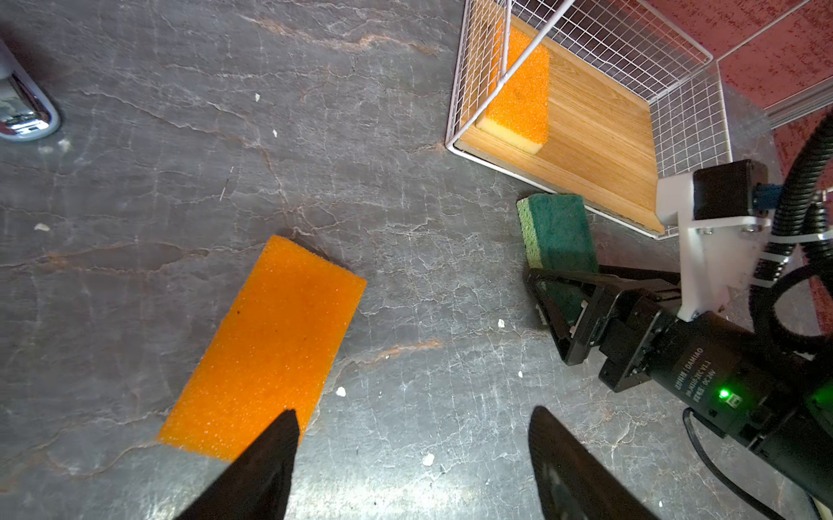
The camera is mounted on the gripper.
If the left and right halves of the photo were swapped, would the green sponge near (553, 217) end up in the right half?
[1] no
[2] yes
1
If you cropped inward from the right edge of this photo, which would be cut off first, the green sponge near (553, 217) or the orange rectangular sponge near (264, 367)?
[1] the green sponge
[2] the orange rectangular sponge
1
